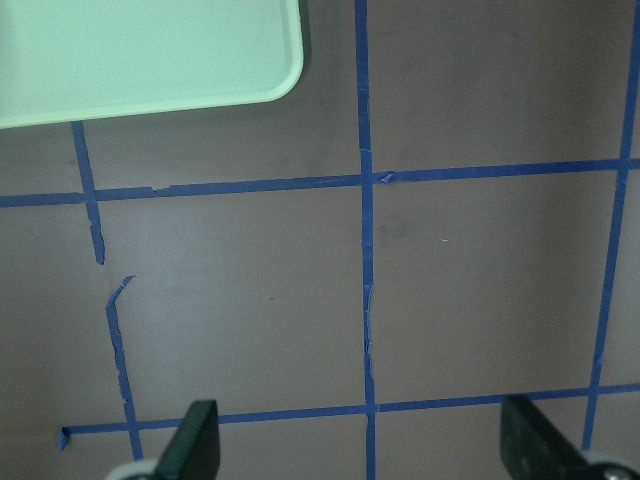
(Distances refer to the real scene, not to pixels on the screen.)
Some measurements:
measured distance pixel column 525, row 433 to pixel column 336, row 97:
32 cm
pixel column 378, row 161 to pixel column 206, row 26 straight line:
18 cm
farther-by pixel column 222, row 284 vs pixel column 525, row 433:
31 cm
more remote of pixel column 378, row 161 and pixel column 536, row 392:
Pixel column 536, row 392
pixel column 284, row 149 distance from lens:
40 cm
